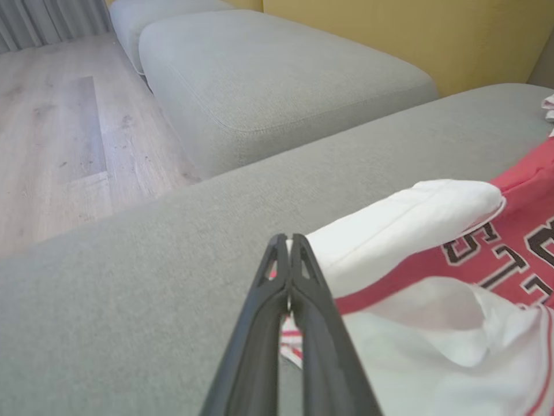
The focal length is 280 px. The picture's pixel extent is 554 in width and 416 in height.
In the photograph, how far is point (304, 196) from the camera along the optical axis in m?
0.292

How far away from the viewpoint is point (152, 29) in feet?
3.629

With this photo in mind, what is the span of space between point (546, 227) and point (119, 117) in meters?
1.536

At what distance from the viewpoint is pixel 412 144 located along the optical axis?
35.4 centimetres

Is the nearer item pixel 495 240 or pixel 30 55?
pixel 495 240

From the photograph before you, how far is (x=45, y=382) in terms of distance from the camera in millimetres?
177

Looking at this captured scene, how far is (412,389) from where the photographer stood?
0.461ft

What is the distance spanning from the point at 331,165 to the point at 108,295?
0.846 ft

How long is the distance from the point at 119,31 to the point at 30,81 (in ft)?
2.345

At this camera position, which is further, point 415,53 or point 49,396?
point 415,53

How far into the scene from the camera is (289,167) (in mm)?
346

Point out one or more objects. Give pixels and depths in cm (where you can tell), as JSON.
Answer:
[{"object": "wooden floor", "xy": [5, 144], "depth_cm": 121.3}, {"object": "garment", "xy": [408, 225]}]

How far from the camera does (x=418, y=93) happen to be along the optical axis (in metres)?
0.627

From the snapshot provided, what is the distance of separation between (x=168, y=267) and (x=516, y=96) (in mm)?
623

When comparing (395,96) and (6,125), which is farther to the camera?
(6,125)

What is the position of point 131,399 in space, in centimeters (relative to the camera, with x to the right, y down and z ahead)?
(-8.8, 11.6, 16.6)

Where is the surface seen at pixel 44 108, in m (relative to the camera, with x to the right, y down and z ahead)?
(-1.198, -0.515, 1.476)

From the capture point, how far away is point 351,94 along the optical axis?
1.874 feet
